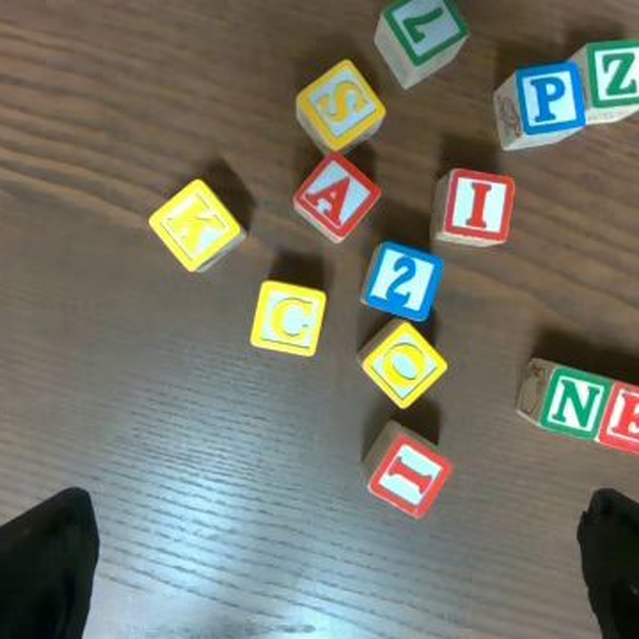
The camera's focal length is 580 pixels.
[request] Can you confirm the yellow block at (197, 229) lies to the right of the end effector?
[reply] no
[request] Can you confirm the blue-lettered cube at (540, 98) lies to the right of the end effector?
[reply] yes
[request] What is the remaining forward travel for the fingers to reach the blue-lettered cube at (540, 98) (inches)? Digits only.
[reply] 8.1
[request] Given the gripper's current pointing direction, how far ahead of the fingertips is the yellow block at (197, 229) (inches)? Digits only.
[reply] 6.8
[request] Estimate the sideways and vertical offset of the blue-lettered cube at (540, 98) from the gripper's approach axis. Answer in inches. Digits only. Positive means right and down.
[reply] 3.7, -1.9
